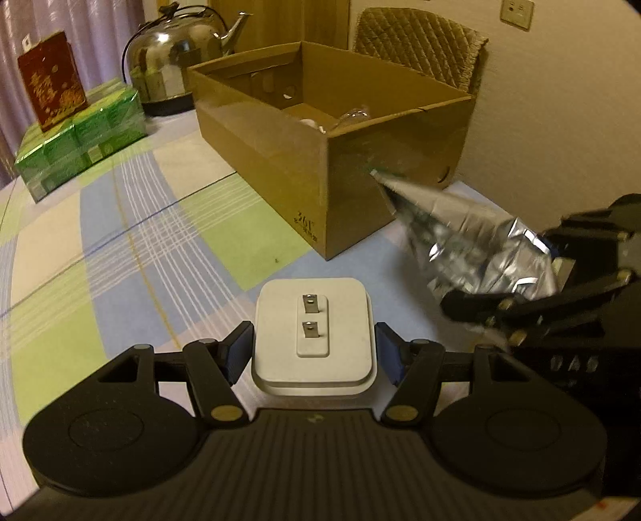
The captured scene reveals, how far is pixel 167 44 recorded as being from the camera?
0.433 metres

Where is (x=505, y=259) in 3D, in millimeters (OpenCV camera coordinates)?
(106, 3, 143)

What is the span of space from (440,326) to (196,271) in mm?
232

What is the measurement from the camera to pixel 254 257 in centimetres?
28.7

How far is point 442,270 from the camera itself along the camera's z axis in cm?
15.3

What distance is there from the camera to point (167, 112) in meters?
0.515

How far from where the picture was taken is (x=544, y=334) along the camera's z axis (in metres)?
0.086

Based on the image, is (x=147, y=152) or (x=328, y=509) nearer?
(x=328, y=509)

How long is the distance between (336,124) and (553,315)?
0.446 metres

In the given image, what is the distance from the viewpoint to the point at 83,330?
22.6 cm

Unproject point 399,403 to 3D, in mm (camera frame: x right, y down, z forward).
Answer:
(20, 36, 64)

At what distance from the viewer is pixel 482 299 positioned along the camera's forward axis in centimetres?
13.5

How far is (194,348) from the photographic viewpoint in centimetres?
9.4

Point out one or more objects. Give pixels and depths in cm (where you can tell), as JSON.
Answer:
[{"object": "flat white plastic plug adapter", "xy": [313, 333], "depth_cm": 13.1}, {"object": "red carton", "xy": [53, 81]}, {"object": "steel kettle", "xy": [176, 52], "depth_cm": 45.3}]

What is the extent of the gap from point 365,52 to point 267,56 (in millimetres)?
531

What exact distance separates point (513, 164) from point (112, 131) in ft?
3.161

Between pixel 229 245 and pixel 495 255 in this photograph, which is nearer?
pixel 495 255

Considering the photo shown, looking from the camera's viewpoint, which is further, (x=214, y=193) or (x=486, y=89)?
(x=486, y=89)
